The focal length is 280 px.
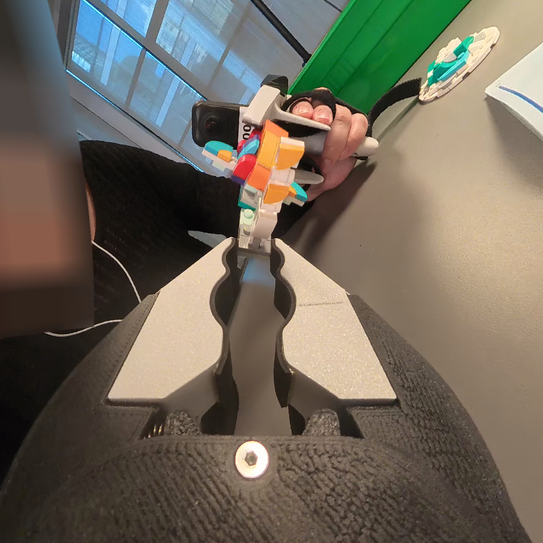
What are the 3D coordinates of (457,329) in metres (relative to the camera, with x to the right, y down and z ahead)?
(0.077, 0.024, 0.124)

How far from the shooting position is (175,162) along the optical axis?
45.3 cm

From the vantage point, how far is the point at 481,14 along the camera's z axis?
0.912 feet

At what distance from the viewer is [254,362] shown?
25.2cm

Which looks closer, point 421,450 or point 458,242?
point 421,450

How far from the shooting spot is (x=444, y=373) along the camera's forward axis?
118 mm

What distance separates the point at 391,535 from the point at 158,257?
383 millimetres

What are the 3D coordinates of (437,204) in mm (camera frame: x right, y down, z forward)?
(99, -41, 176)

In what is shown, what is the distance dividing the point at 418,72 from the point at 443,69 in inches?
3.75

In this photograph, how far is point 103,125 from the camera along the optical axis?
299.1 cm

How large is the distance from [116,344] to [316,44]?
3053 mm

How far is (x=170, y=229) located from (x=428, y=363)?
39.4 cm

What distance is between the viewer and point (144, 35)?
2.52 m

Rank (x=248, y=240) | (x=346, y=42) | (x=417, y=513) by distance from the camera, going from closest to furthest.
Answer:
(x=417, y=513), (x=248, y=240), (x=346, y=42)

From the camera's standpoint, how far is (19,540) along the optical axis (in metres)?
0.04

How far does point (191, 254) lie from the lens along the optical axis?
424 millimetres

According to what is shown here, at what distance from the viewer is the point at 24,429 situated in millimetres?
228

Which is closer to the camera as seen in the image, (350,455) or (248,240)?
(350,455)

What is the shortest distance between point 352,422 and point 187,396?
0.04 meters

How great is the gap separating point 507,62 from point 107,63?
12.177 feet

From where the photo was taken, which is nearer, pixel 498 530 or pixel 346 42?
pixel 498 530

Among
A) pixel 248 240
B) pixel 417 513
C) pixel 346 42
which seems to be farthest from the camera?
pixel 346 42

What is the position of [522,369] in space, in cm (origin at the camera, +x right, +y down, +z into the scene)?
(8.2, 3.2, 9.9)
